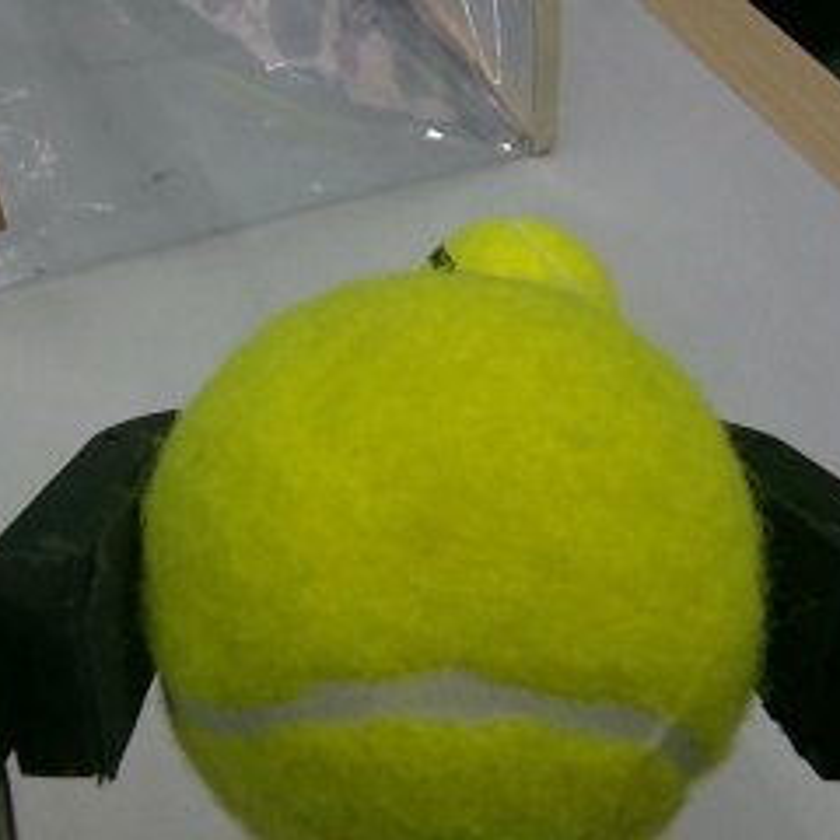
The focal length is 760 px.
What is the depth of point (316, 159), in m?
0.31
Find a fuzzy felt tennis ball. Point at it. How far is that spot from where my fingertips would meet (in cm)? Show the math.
Where the fingertips would meet: at (426, 463), depth ≈ 11.2 cm
Fuzzy felt tennis ball: at (456, 603), depth ≈ 6.0 cm
Forward = object depth - fingertip depth = 6.0 - 11.2 = -5.2 cm
Right of the fingertips ≈ -0.2 cm
Down from the fingertips ≈ 0.8 cm
Distance = sqrt(forward^2 + right^2 + down^2) = sqrt((-5.2)^2 + (-0.2)^2 + 0.8^2) = 5.3 cm
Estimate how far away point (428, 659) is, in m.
0.06
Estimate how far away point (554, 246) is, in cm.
21.4
